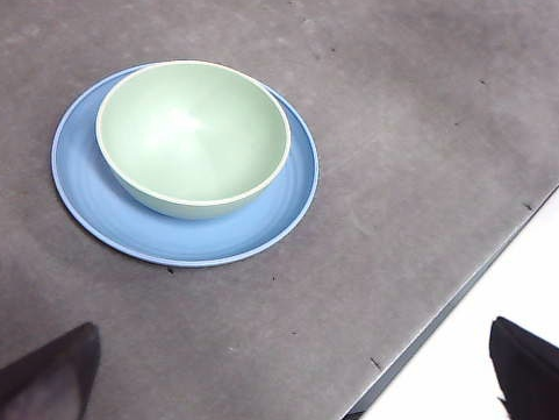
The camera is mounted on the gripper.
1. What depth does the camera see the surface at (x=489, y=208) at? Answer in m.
Close to 0.467 meters.
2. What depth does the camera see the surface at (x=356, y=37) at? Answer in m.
Close to 0.569 meters.
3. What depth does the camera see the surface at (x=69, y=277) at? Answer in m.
Close to 0.366 meters.
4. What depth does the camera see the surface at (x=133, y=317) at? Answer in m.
Close to 0.358 meters.
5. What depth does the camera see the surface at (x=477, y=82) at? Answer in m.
Close to 0.564 meters.
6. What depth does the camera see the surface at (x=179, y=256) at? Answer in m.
Close to 0.379 meters.
